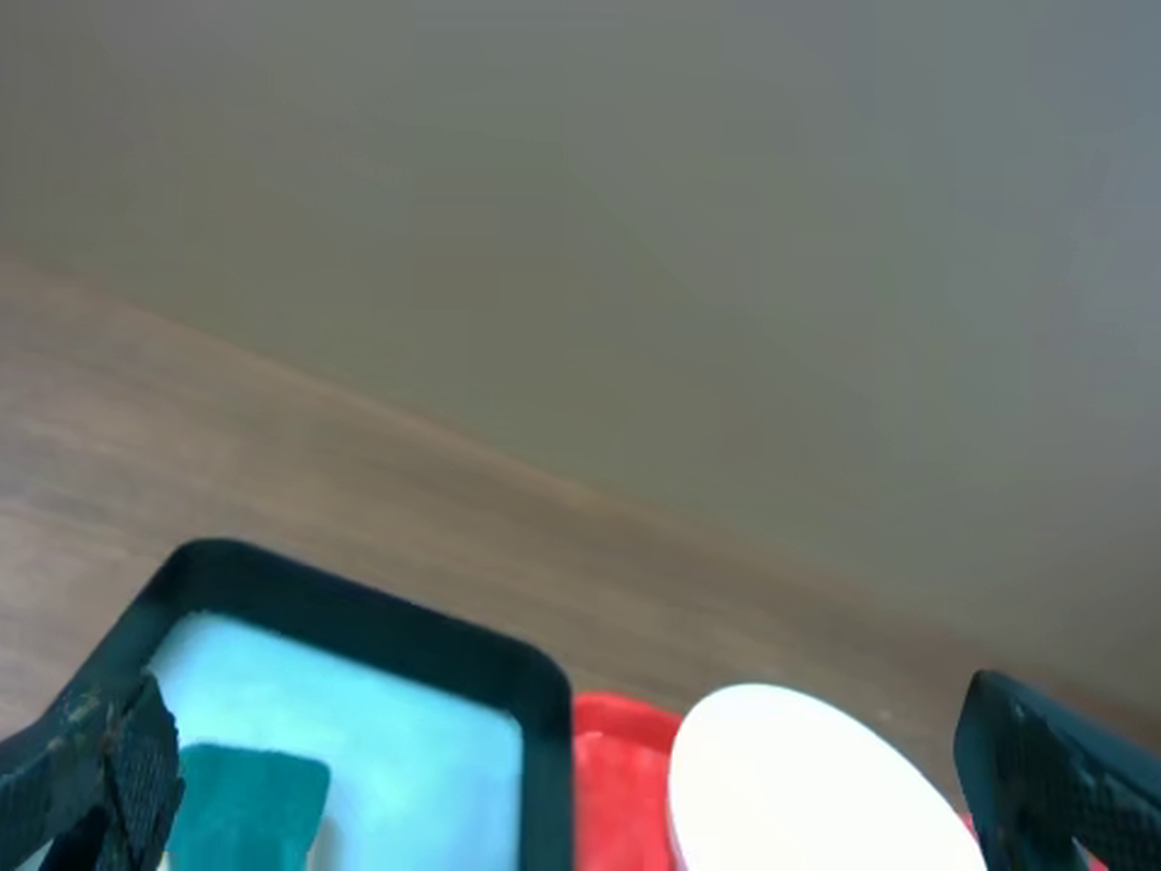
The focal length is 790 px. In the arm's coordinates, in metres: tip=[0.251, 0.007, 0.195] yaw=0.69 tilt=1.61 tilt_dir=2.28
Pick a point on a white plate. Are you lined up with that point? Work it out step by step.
White plate: at (809, 787)
Going straight down, the gripper lands: below the image
Offset right in the image ≈ 0.231 m
Offset up in the image ≈ 0.235 m
Image right, in the arm's axes = (cos(yaw), sin(yaw)) = (cos(0.69), sin(0.69)) = (0.771, 0.637)
Image up, in the arm's axes = (-sin(yaw), cos(yaw)) = (-0.637, 0.771)
Move = offset right · image right + offset up · image up = 0.231 · (0.771, 0.637) + 0.235 · (-0.637, 0.771) = (0.028, 0.328) m
Goal = tip + move = (0.251, 0.007) + (0.028, 0.328) = (0.279, 0.335) m
Distance to move = √(0.028² + 0.328²) = 0.329 m
Lined up (within 0.02 m)? 0.329 ≥ 0.02, so no
